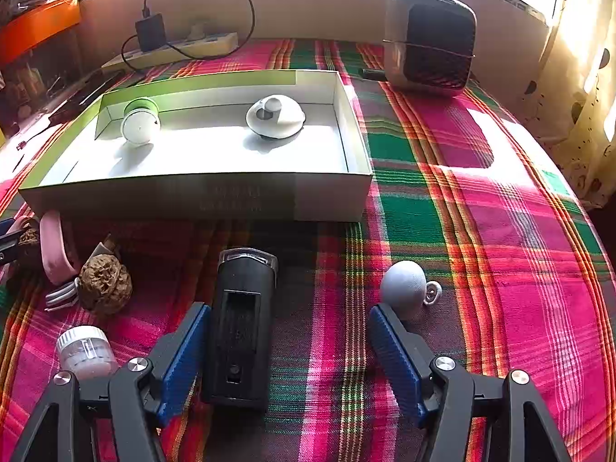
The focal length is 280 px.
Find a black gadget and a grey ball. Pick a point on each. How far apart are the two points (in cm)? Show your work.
Black gadget: at (242, 323), depth ≈ 10.2 cm
Grey ball: at (404, 289), depth ≈ 10.8 cm
Gap across the image ≈ 6.7 cm
Depth gap = 10.8 - 10.2 = 0.6 cm
Distance = sqrt(gap across the image^2 + depth gap^2) = sqrt(6.7^2 + 0.6^2) = 6.7 cm
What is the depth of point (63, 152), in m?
0.18
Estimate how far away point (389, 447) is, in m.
0.09
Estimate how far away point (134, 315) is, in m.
0.12
